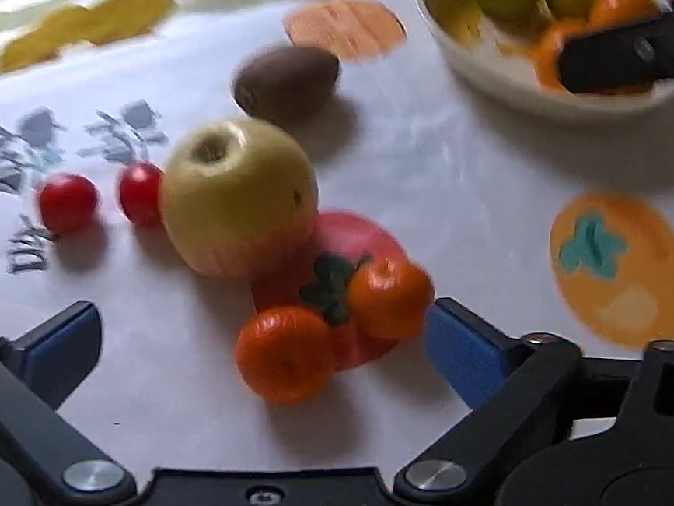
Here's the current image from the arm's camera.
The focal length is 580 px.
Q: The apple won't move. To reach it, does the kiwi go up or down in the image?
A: down
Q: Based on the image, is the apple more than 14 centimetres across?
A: no
